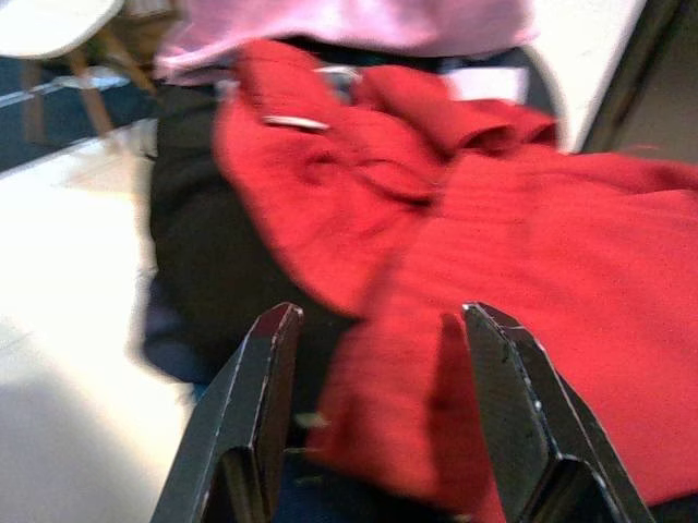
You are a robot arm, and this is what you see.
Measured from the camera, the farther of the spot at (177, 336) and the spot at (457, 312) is the spot at (177, 336).
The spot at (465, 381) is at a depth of 103mm.
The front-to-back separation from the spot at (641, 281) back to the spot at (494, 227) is 26mm.
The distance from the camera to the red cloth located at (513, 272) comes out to 127mm.
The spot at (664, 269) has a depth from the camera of 126mm.
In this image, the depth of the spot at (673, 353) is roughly 115mm.
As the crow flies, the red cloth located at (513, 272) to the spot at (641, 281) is 35mm.
